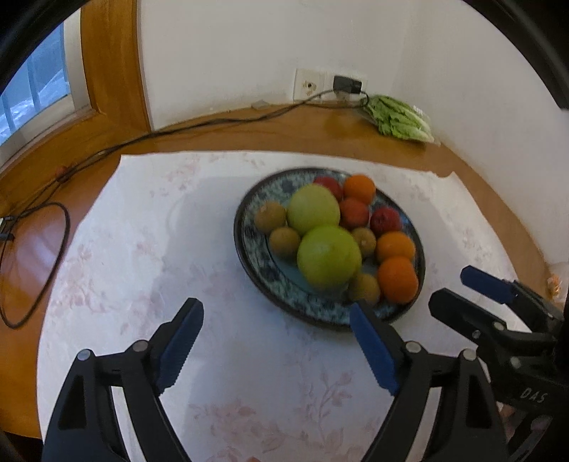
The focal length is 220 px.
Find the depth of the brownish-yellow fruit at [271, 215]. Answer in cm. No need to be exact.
17
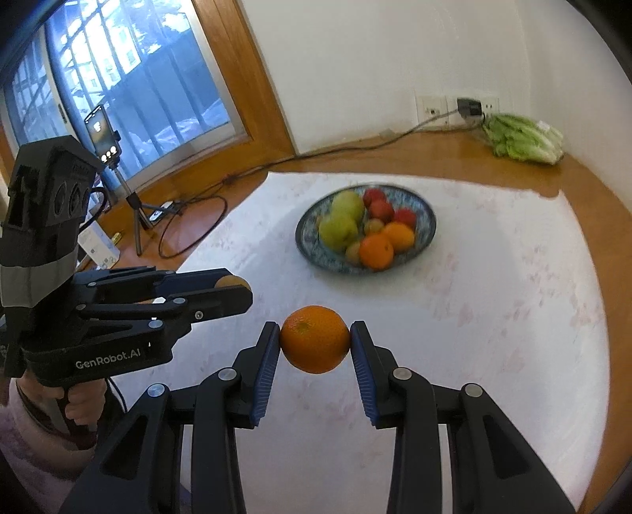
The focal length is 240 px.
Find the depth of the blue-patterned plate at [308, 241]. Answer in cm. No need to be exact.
30
